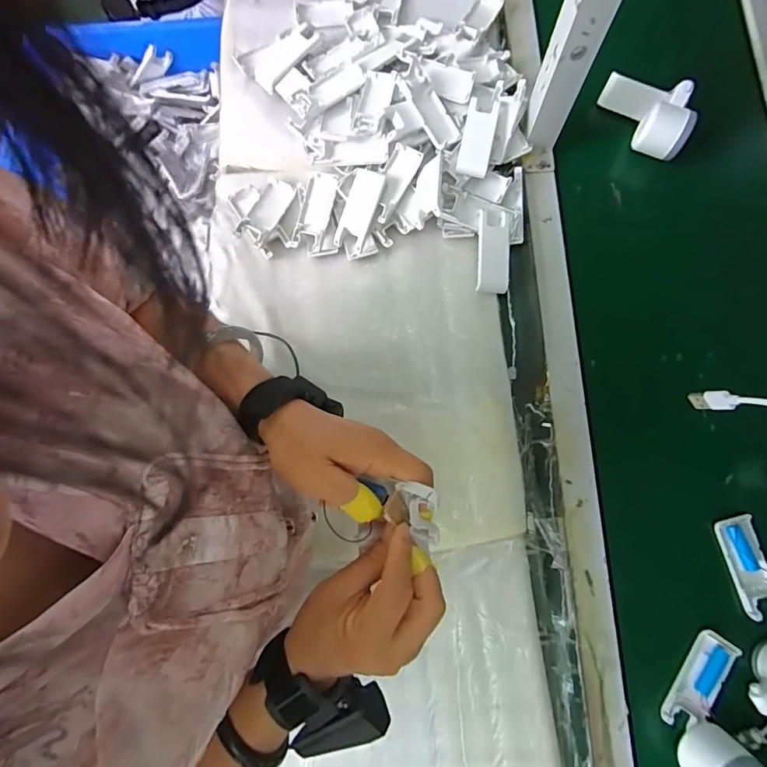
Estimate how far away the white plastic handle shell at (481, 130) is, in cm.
57.6
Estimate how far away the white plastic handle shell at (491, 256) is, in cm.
55.8
